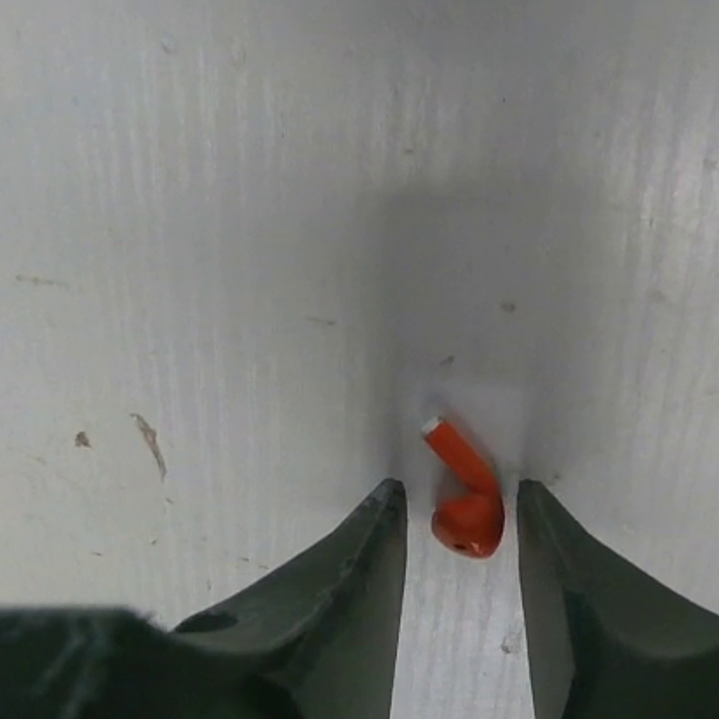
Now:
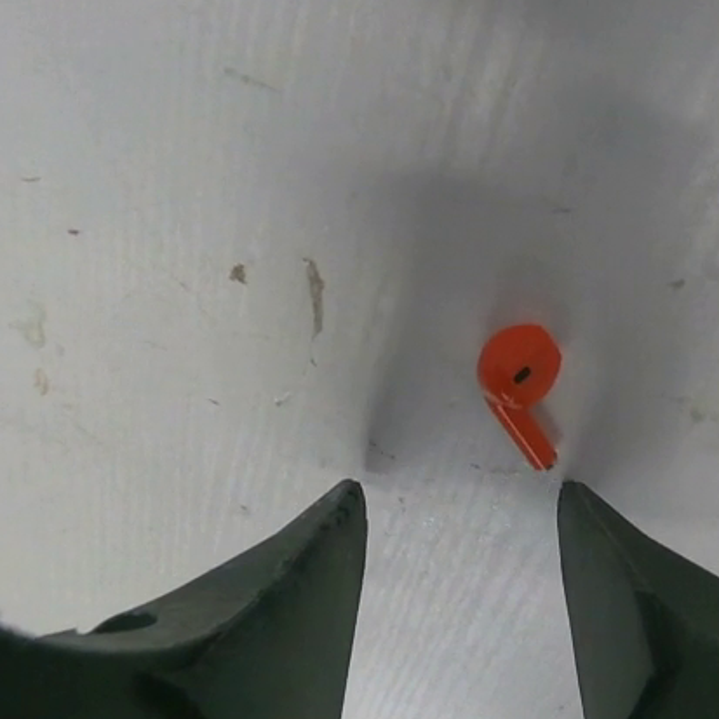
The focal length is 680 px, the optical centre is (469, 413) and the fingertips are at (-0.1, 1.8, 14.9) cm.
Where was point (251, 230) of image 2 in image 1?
[80, 402]
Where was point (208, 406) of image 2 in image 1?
[94, 559]
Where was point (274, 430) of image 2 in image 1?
[157, 568]
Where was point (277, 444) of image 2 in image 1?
[165, 579]
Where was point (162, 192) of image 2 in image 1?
out of view
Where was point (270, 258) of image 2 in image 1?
[103, 421]
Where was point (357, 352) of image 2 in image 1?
[202, 483]
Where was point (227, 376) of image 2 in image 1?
[101, 529]
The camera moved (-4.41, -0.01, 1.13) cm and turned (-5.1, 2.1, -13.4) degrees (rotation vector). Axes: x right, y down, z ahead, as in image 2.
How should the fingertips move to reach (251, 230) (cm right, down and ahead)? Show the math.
Match in image 1: (80, 402)
Lens distortion: small
With the camera's turn undone = (80, 402) rotated by (5.1, -2.1, 13.4) degrees = (63, 245)
Shift in x = 63 - 251 = -188 px
Pixels from centre = 63 - 469 = -406 px
Depth = (focal length * move right - pixels from centre * move ahead) / shift = (680 * (-4.41) - (-406) * 1.13) / (-188) = (-2998.8 - (-458.78)) / (-188) = -2540.02 / (-188) = 13.5 cm
Right of the camera = (x - centre x) * depth / focal length = (251 - 469) * 13.5 / 680 = -4.3 cm
Down from the camera = (y - centre y) * depth / focal length = (230 - 413) * 13.5 / 680 = -3.6 cm
From the fingertips = (right, down, depth) - fingertips = (-4.3, -3.6, 13.5) - (-0.1, 1.8, 14.9) = (-4.2, -5.4, -1.4) cm
Would the fingertips close on that exact spot? no
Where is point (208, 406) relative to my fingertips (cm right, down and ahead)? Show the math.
Match in image 1: (94, 559)
Lens distortion: small
With the camera's turn undone = (94, 559) rotated by (5.1, -2.1, 13.4) degrees = (48, 405)
Shift in x = 48 - 208 = -160 px
Pixels from centre = 48 - 469 = -421 px
Depth = (focal length * move right - pixels from centre * move ahead) / shift = (680 * (-4.41) - (-421) * 1.13) / (-160) = (-2998.8 - (-475.73)) / (-160) = -2523.07 / (-160) = 15.8 cm
Right of the camera = (x - centre x) * depth / focal length = (208 - 469) * 15.8 / 680 = -6.1 cm
Down from the camera = (y - centre y) * depth / focal length = (406 - 413) * 15.8 / 680 = -0.2 cm
From the fingertips = (right, down, depth) - fingertips = (-6.1, -0.2, 15.8) - (-0.1, 1.8, 14.9) = (-6.0, -2.0, 0.9) cm
Would the fingertips close on that exact spot? no
